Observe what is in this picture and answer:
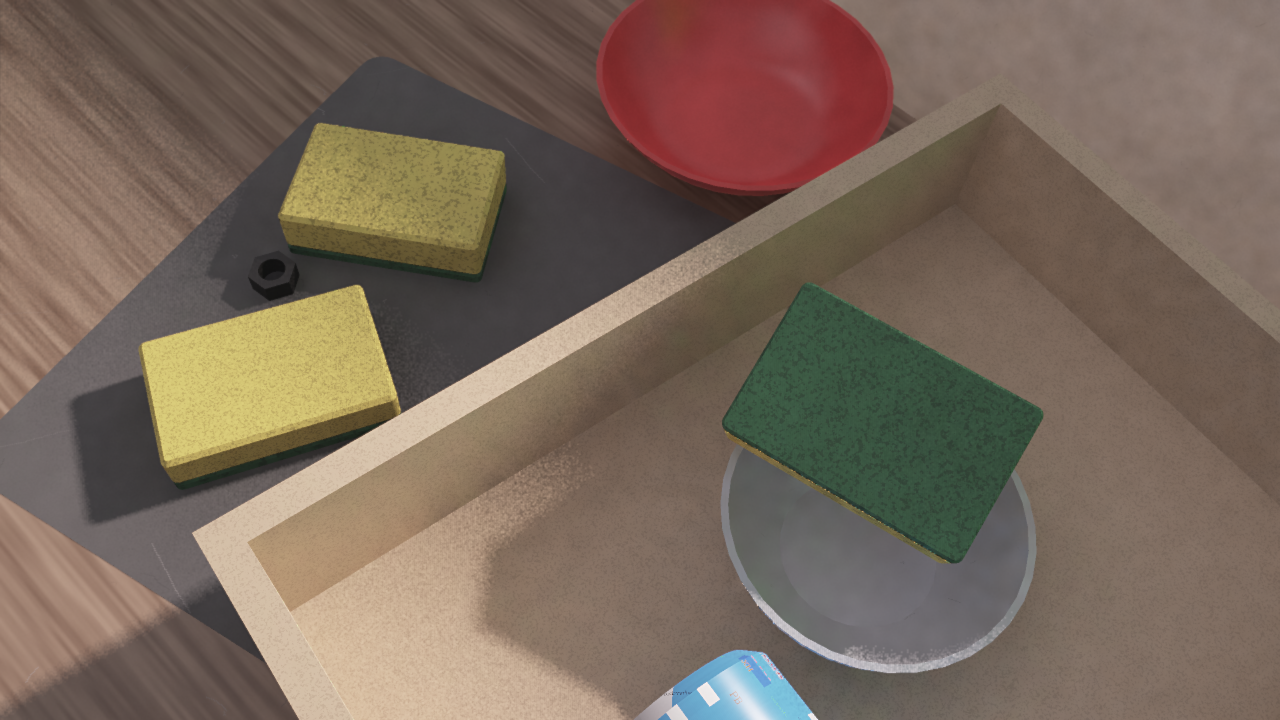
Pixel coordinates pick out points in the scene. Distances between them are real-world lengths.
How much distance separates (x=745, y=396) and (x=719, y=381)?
95 millimetres

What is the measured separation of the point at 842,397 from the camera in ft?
1.380

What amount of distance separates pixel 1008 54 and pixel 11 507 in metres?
0.759

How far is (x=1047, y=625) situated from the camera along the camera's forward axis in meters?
0.468

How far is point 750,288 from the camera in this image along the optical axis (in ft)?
1.641

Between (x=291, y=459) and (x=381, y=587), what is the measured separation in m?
0.073

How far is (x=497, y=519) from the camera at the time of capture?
0.479m

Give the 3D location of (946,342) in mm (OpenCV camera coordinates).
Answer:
(144, -8, 538)

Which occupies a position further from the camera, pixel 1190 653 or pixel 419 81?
pixel 419 81

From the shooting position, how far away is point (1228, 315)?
0.475 metres

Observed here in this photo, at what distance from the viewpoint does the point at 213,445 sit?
1.528 feet

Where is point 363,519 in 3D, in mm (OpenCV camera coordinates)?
(-105, 60, 434)

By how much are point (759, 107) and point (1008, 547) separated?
27.3cm

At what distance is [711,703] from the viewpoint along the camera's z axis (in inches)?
14.46

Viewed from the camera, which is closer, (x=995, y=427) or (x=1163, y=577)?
(x=995, y=427)

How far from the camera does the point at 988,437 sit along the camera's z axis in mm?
412

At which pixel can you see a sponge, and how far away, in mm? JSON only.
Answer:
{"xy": [881, 424], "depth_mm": 417}

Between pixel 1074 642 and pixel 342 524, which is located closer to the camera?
pixel 342 524
